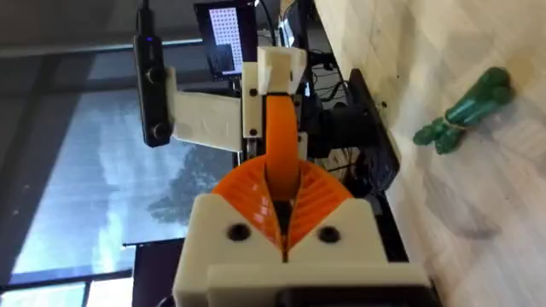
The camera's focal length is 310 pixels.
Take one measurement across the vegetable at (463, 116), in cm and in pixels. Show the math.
True size ≈ 8.7 cm
Edges: (433, 143), (509, 76)
Apparent size = √((509 − 433)² + (143 − 76)²) = 101 px
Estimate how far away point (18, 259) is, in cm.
210.8
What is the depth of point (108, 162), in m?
2.476
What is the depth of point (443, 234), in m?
0.325
